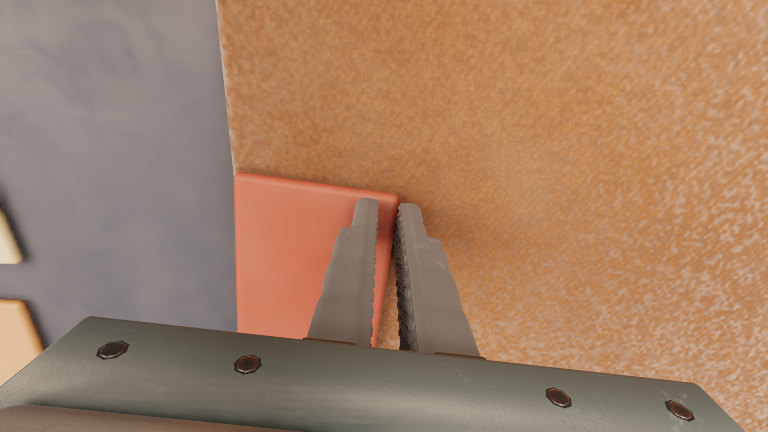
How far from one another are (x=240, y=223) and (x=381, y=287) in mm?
90

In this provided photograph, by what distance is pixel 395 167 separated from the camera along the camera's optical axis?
0.205 m

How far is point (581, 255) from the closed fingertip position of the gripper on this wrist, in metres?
0.118

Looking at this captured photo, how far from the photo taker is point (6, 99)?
0.694 feet

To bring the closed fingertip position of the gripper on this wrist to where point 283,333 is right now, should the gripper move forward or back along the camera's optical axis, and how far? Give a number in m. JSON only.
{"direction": "forward", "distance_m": 0.035}

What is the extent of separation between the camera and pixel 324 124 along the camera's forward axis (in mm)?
197

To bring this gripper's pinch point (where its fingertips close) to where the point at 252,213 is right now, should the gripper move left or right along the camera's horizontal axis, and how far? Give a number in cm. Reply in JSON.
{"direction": "left", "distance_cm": 7.5}

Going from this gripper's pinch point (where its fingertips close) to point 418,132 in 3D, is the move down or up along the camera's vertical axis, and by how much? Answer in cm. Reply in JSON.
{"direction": "up", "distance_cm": 4.7}

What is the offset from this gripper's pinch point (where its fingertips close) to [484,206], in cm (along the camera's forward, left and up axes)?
(0.3, -5.5, 0.8)

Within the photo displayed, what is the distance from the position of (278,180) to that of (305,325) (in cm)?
9.7

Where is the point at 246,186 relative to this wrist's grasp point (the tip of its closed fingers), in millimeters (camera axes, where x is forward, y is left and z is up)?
(-4, 76, 19)

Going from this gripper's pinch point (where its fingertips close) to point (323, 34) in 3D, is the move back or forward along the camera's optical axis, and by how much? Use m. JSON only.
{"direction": "back", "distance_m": 0.028}

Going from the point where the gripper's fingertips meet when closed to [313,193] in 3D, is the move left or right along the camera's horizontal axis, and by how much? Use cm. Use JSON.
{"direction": "left", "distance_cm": 4.0}

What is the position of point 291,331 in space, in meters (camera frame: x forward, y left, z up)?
(0.242, 0.060, -0.075)

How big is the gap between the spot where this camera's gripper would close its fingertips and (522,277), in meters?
0.092

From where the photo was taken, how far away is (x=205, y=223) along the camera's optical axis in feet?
0.776

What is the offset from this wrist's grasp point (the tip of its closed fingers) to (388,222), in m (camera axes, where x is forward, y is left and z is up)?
(0.001, -0.001, -0.001)

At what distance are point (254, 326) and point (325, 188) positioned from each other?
107 mm

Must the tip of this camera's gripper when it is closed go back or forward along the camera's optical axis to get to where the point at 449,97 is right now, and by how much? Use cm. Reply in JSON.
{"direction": "back", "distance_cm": 1.9}

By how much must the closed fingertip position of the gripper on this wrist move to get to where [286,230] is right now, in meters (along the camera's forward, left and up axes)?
(0.005, 0.057, -0.006)
